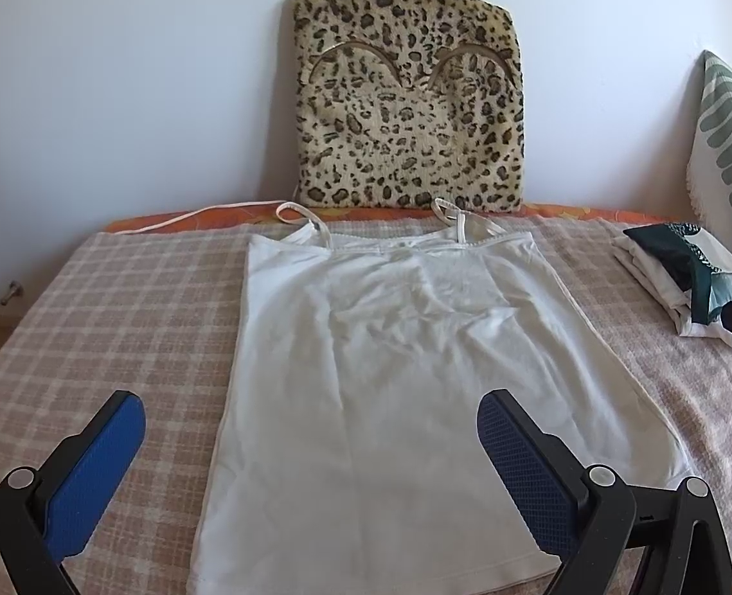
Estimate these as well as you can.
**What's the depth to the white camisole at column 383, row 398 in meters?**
approximately 0.298 m

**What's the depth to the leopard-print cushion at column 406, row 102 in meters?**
approximately 0.551 m

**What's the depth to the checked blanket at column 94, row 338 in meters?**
approximately 0.340 m

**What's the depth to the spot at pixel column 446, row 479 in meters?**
approximately 0.242 m

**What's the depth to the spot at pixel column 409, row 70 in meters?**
approximately 0.530 m

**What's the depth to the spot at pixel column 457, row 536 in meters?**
approximately 0.209 m

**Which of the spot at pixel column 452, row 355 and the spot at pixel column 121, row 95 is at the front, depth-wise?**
the spot at pixel column 452, row 355

